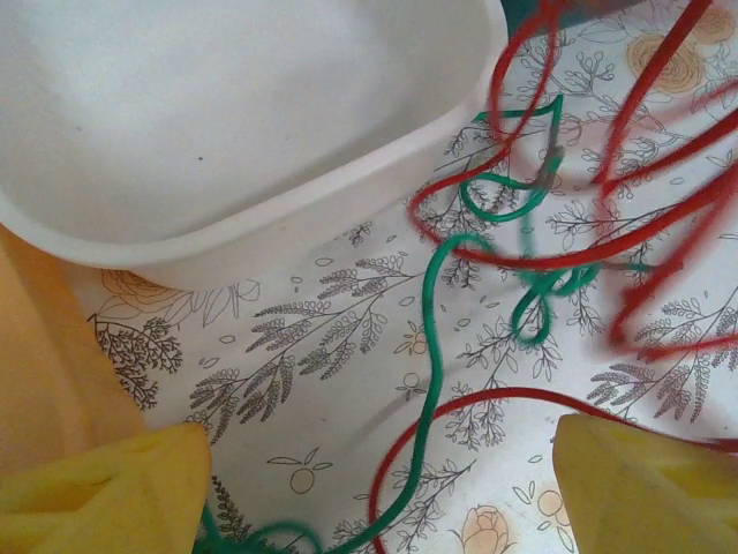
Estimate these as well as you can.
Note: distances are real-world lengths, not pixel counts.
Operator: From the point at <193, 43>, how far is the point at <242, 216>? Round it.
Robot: 6 in
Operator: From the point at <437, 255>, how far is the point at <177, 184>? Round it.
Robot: 4 in
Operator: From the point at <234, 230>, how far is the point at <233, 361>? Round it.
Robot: 3 in
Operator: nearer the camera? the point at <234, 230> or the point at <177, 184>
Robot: the point at <234, 230>
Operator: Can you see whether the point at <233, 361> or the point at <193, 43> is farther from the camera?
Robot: the point at <193, 43>
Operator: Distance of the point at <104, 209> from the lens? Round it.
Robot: 7 in
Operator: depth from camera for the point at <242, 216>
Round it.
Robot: 5 in
